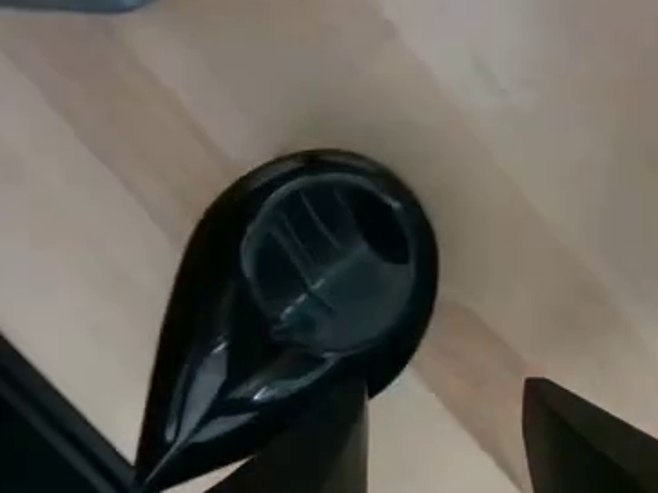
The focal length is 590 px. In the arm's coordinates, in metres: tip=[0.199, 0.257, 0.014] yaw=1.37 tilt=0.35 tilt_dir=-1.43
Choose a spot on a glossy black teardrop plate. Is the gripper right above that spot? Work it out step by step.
Glossy black teardrop plate: at (307, 276)
Where the gripper would land: (490, 346)
Offset right in the picture ≈ -0.036 m
Offset up in the picture ≈ 0.017 m
Picture right, in the arm's axes = (cos(yaw), sin(yaw)) = (cos(1.37), sin(1.37)) = (0.199, 0.980)
Picture up, in the arm's axes = (-sin(yaw), cos(yaw)) = (-0.980, 0.199)
Move = offset right * picture right + offset up * picture up = -0.036 * (0.199, 0.980) + 0.017 * (-0.980, 0.199) = (-0.024, -0.032) m
New position = tip + move = (0.199, 0.257) + (-0.024, -0.032) = (0.175, 0.225) m
Distance to move = sqrt((-0.024)^2 + (-0.032)^2) = 0.040 m
Lined up (within 0.02 m)? 0.040 >= 0.02, so no
